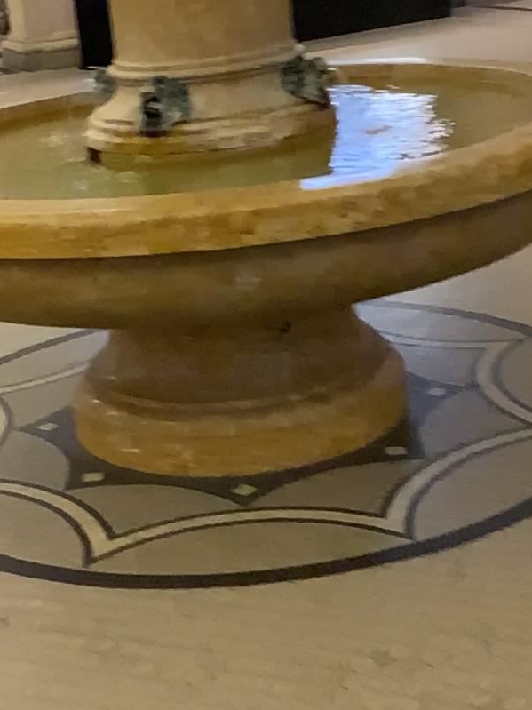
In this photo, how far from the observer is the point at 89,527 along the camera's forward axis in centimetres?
318

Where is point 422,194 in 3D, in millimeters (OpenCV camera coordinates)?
(304, -314, 2774)

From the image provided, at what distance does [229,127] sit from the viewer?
332cm

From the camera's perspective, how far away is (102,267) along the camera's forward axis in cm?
271

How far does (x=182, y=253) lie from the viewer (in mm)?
2672

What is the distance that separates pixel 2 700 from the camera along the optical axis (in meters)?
2.55

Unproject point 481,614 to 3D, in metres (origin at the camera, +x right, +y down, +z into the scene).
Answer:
(0.40, 0.48, 2.71)

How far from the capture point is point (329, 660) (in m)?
2.60

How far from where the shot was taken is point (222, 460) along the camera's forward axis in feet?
10.9

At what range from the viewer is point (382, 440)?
11.3ft

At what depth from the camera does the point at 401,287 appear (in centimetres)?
289
